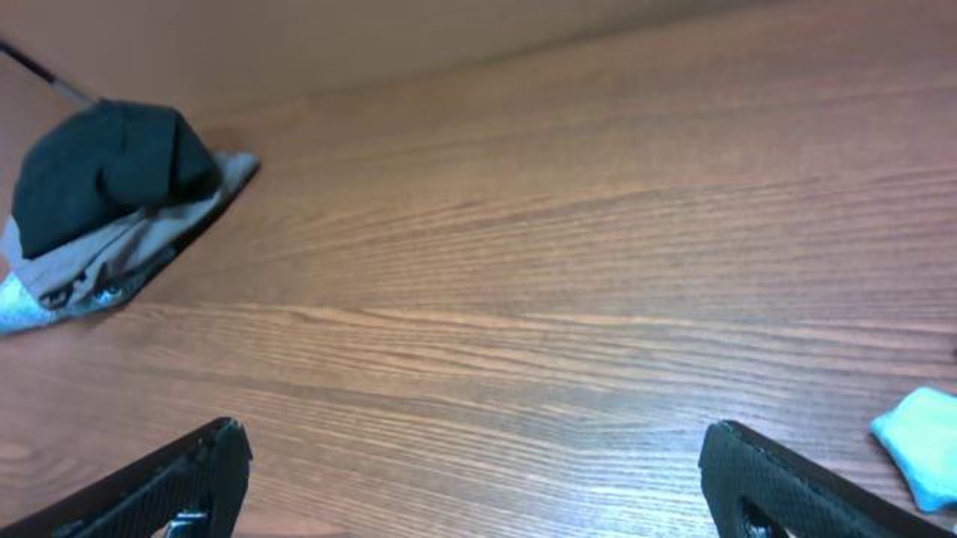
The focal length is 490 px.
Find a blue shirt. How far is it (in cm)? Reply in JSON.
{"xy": [920, 435], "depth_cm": 22.0}
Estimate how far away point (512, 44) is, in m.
0.591
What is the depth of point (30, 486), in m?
0.421
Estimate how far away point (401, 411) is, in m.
0.341
